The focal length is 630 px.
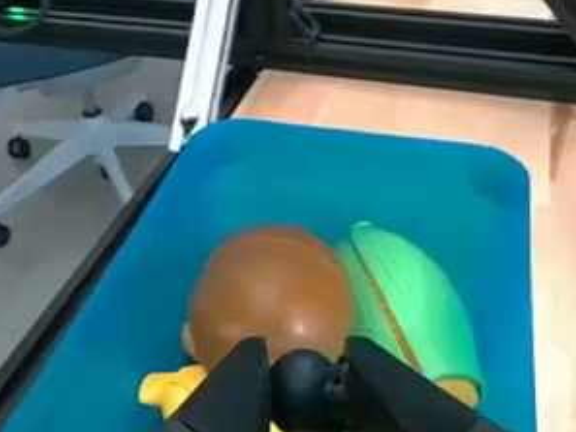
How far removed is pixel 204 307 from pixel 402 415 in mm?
121

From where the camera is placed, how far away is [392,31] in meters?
0.446

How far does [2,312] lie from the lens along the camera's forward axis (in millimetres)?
1375

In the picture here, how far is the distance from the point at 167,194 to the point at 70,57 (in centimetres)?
115.3

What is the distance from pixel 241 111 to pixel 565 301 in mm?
220

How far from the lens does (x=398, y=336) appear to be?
0.654 ft

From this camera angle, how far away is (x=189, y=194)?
240 mm

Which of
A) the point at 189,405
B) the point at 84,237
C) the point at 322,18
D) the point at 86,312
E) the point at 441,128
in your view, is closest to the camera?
the point at 189,405

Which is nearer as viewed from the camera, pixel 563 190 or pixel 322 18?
pixel 563 190

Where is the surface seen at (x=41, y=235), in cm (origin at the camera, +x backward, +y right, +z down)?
(-158.3, -63.7, 5.0)

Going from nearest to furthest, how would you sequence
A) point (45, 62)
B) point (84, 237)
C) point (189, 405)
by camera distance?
point (189, 405), point (45, 62), point (84, 237)

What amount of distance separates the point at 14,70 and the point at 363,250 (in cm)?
118.2

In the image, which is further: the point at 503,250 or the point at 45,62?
the point at 45,62

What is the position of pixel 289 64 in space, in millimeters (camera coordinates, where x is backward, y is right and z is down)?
(-435, 1, -102)

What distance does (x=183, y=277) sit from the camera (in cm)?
23.7

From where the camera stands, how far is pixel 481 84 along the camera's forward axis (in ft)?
1.332

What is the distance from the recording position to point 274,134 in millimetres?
253

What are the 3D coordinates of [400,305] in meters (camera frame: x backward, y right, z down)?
(-0.206, 0.036, 0.029)

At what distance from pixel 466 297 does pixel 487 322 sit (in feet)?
0.076

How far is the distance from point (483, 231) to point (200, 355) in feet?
0.386

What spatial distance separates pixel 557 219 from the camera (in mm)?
313

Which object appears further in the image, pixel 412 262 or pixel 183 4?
pixel 183 4

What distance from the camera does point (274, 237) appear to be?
194mm
